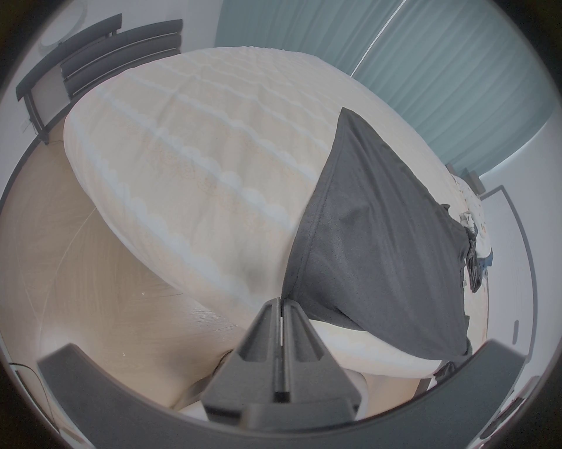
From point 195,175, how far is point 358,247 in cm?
18.1

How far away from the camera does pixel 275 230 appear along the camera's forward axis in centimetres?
14.0

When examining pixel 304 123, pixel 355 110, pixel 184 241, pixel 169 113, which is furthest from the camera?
pixel 355 110

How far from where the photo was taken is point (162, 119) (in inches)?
5.50

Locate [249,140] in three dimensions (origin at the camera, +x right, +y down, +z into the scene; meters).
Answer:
(-0.038, -0.103, 0.170)

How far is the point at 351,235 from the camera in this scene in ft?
0.502

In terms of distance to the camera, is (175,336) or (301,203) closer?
(301,203)

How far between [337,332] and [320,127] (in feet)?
0.990

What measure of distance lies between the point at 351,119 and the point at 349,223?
271mm

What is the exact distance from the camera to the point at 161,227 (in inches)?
4.32

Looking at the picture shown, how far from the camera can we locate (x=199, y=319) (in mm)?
434

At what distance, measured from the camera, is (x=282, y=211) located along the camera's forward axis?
15.0cm

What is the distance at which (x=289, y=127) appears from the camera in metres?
0.208

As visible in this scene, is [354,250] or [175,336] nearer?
[354,250]

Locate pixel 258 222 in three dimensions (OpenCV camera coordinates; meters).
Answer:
(-0.020, -0.002, 0.137)

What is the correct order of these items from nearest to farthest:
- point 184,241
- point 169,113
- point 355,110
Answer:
1. point 184,241
2. point 169,113
3. point 355,110

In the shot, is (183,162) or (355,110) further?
(355,110)

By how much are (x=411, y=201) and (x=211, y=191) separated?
33.4 centimetres

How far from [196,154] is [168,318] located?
0.545m

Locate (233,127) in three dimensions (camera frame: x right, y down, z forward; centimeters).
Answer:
(-6.1, -12.6, 17.0)

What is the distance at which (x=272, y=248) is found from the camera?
0.133 m

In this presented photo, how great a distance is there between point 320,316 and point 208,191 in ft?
0.499

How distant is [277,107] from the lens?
0.222 m
